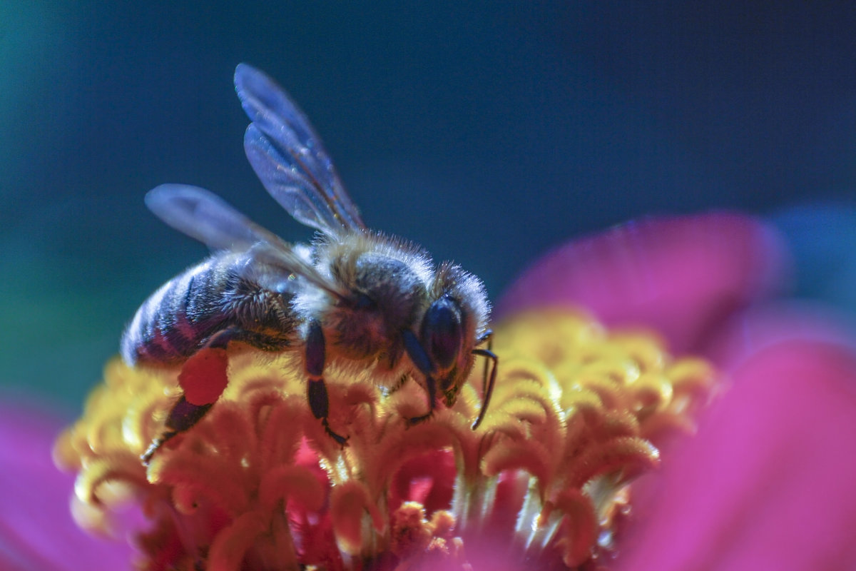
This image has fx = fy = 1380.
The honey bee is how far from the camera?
Approximately 4.5 cm.
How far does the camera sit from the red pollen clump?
Its depth is about 4.6 cm.
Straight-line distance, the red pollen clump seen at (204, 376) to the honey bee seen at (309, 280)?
The distance is about 0.5 cm.
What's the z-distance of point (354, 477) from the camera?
4.6 cm or so.
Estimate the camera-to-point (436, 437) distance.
Roughly 4.6 cm.
